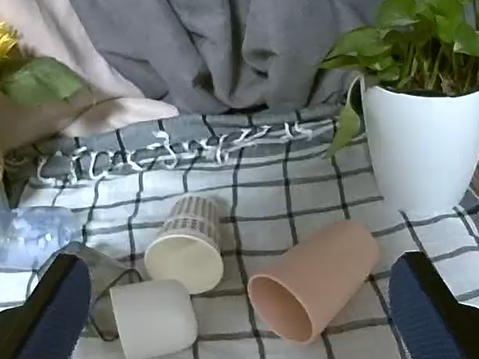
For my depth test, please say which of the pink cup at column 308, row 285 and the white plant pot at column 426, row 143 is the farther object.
The white plant pot.
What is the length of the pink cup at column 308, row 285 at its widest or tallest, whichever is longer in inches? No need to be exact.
5 in.
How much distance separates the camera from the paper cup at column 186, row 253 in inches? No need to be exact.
17 in.
